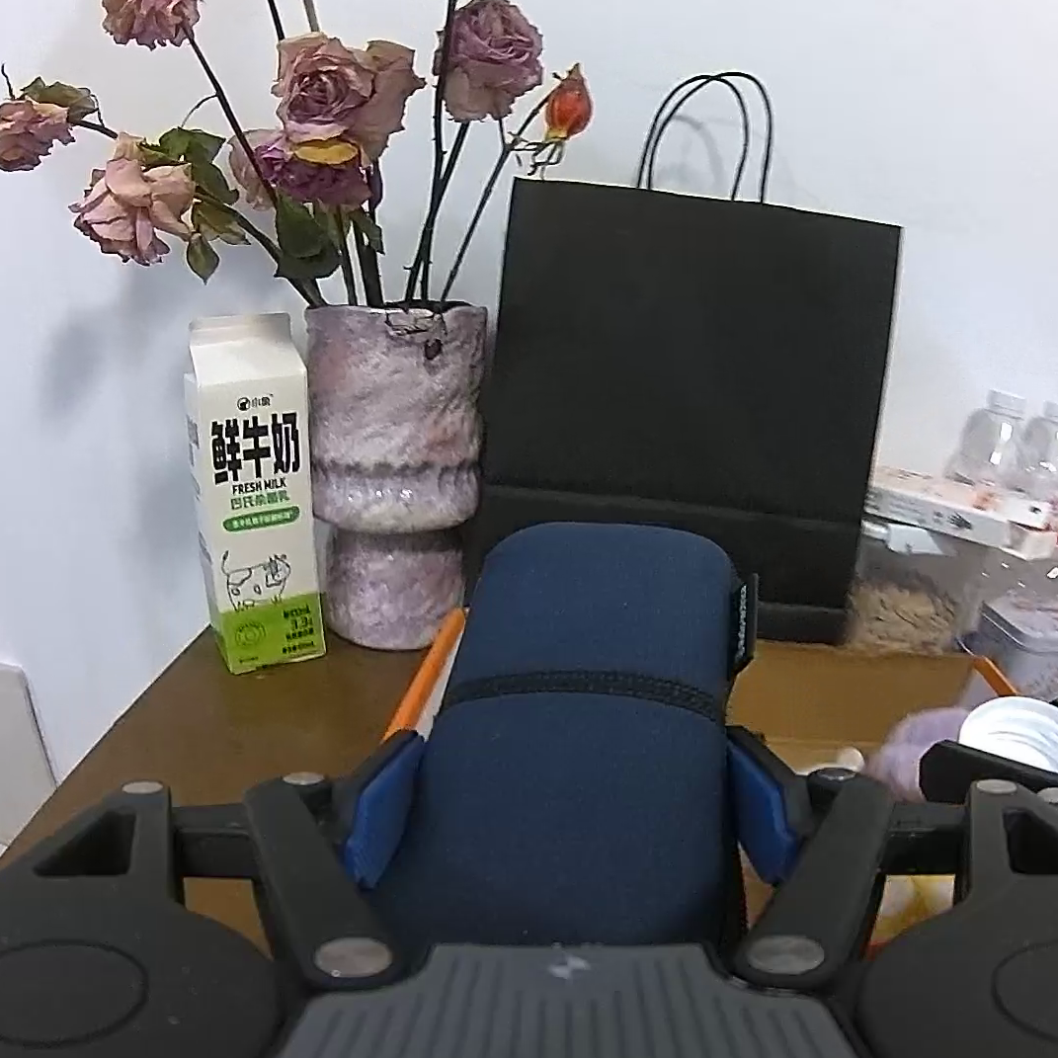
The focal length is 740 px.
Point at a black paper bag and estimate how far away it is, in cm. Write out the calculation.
Pixel: (692, 355)
Endpoints: (488, 380), (874, 435)
Apparent size = √((874 − 488)² + (435 − 380)²) = 390 px
Real size ≈ 25.1 cm
Distance from the camera = focal length × real size ÷ apparent size = 740 × 25.1 ÷ 390 = 47.6 cm
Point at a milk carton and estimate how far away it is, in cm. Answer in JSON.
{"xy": [248, 421], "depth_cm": 41.9}
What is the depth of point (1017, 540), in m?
0.436
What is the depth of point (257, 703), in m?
0.434
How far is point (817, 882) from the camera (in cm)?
7.2
